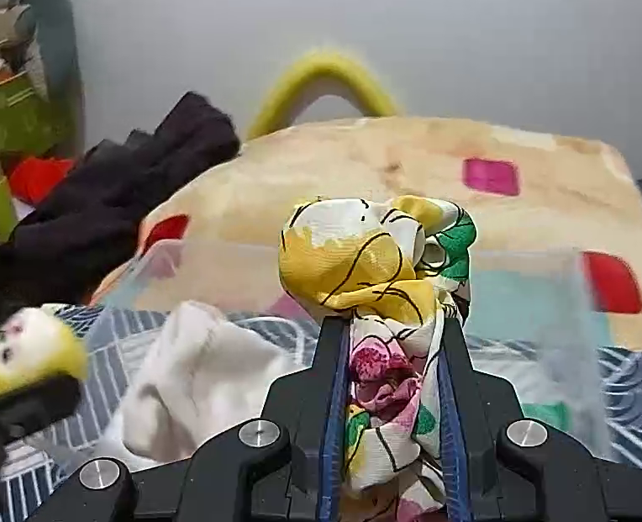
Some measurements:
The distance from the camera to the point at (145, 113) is 1.72 meters.
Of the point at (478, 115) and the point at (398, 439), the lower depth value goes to the point at (398, 439).
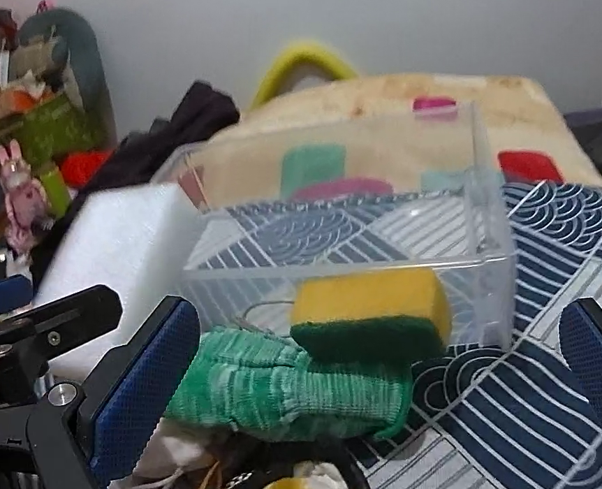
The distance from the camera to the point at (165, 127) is 1.00 meters.
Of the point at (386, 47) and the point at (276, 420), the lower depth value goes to the point at (276, 420).
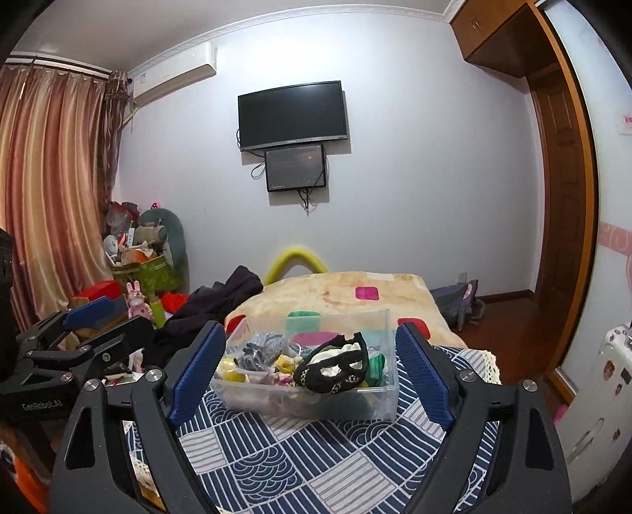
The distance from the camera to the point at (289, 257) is 1.74 meters.
